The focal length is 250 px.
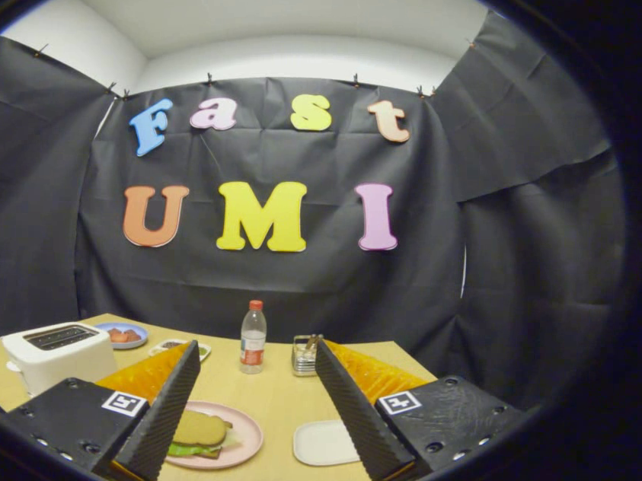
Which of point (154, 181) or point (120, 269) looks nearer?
point (120, 269)

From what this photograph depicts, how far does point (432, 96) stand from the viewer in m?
1.085

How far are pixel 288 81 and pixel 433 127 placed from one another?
0.820 m

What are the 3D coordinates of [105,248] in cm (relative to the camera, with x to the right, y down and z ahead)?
(-91.5, 4.8, 75.6)

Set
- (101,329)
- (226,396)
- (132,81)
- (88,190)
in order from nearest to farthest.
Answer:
(226,396) < (101,329) < (88,190) < (132,81)

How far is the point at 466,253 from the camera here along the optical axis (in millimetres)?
976

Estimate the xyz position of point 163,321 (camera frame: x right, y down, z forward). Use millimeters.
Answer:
(-635, 403, 816)

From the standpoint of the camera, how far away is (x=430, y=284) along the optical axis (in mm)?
992

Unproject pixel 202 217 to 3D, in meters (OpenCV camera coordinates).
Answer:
(-0.477, -0.110, 0.917)

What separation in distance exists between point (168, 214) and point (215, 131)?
0.494 meters

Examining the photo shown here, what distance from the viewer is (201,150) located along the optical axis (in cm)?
93.6

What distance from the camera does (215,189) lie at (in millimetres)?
937

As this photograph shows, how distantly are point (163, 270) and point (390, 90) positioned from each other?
159.8 cm

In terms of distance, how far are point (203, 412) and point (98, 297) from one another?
0.906 meters

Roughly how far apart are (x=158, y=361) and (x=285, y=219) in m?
0.902

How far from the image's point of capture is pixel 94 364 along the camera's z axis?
22.4cm

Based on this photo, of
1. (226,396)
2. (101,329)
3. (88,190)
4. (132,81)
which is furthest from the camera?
(132,81)

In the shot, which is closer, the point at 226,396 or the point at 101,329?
the point at 226,396

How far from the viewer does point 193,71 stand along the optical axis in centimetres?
97.8

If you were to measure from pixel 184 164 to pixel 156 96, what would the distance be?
0.619 meters

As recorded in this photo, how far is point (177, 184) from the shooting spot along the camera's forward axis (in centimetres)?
90.4

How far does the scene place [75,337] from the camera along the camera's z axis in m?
0.225

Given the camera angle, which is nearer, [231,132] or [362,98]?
[231,132]
